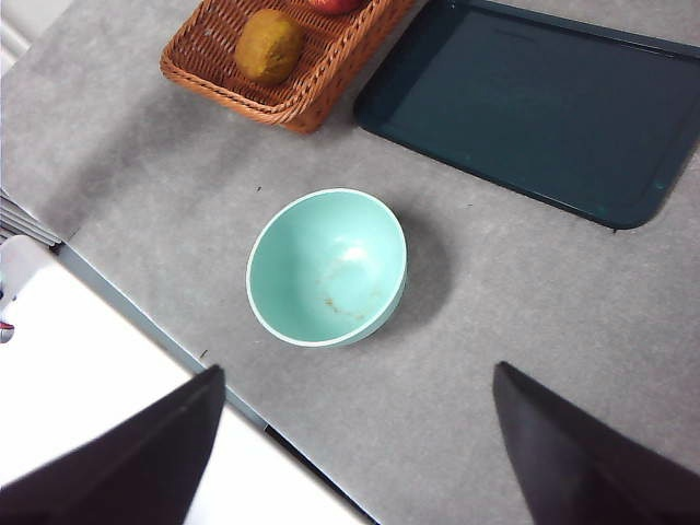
Looking down the gripper's axis, the fingertips are behind the black tray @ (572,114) by 30 cm.
The lateral move that lines the hand up with the yellow fruit is 8 cm to the left.
From the end effector fingertips to the bowl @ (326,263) it is 29 cm.
The approach depth from the fingertips to the yellow fruit is about 39 cm.
The horizontal offset in the image from the tool tip to the black tray is 17 cm to the right.
